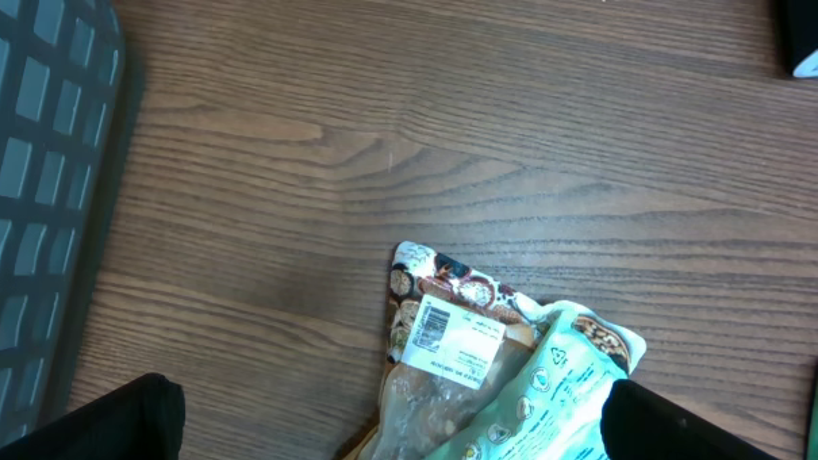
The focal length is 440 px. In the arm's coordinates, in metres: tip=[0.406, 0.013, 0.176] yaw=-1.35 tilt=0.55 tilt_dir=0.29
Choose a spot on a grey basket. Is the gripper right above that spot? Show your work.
Grey basket: pixel (20, 203)
Where the gripper would land: (396, 330)
Offset right in the picture ≈ -0.170 m
Offset up in the picture ≈ 0.060 m
Picture right, in the arm's axes = (cos(yaw), sin(yaw)) = (cos(-1.35), sin(-1.35)) = (0.219, -0.976)
Picture up, in the arm's axes = (-sin(yaw), cos(yaw)) = (0.976, 0.219)
Move = offset right · picture right + offset up · picture up = -0.170 · (0.219, -0.976) + 0.060 · (0.976, 0.219) = (0.021, 0.179) m
Target = tip + move = (0.406, 0.013) + (0.021, 0.179) = (0.427, 0.192) m
Distance to move = √(0.021² + 0.179²) = 0.180 m
Lined up (within 0.02 m)? 0.180 ≥ 0.02, so no
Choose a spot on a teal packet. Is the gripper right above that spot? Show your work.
Teal packet: pixel (546, 405)
Where the gripper would land: (396, 330)
Offset right in the picture ≈ 0.078 m
Offset up in the picture ≈ -0.035 m
Picture right, in the arm's axes = (cos(yaw), sin(yaw)) = (cos(-1.35), sin(-1.35)) = (0.219, -0.976)
Picture up, in the arm's axes = (-sin(yaw), cos(yaw)) = (0.976, 0.219)
Move = offset right · picture right + offset up · picture up = 0.078 · (0.219, -0.976) + (-0.035) · (0.976, 0.219) = (-0.017, -0.084) m
Target = tip + move = (0.406, 0.013) + (-0.017, -0.084) = (0.389, -0.071) m
Distance to move = √((-0.017)² + (-0.084)²) = 0.086 m
Lined up (within 0.02 m)? 0.086 ≥ 0.02, so no
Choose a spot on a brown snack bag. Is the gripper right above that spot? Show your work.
Brown snack bag: pixel (441, 283)
Where the gripper would land: (396, 330)
Offset right in the picture ≈ 0.026 m
Offset up in the picture ≈ 0.027 m
Picture right, in the arm's axes = (cos(yaw), sin(yaw)) = (cos(-1.35), sin(-1.35)) = (0.219, -0.976)
Picture up, in the arm's axes = (-sin(yaw), cos(yaw)) = (0.976, 0.219)
Move = offset right · picture right + offset up · picture up = 0.026 · (0.219, -0.976) + 0.027 · (0.976, 0.219) = (0.032, -0.019) m
Target = tip + move = (0.406, 0.013) + (0.032, -0.019) = (0.438, -0.006) m
Distance to move = √(0.032² + (-0.019)²) = 0.037 m
Lined up (within 0.02 m)? 0.037 ≥ 0.02, so no
